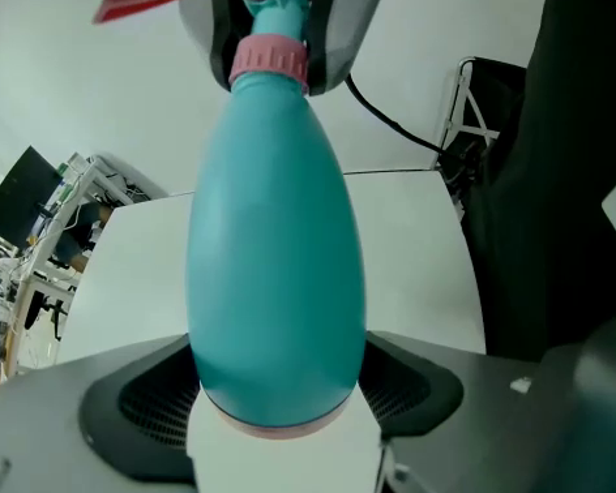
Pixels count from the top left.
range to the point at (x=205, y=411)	18.0 cm
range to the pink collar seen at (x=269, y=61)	4.9 cm
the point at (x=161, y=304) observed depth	25.7 cm
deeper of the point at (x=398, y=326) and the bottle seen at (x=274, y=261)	the point at (x=398, y=326)
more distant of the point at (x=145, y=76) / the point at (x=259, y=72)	the point at (x=145, y=76)
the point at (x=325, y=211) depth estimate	5.5 cm
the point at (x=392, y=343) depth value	6.7 cm
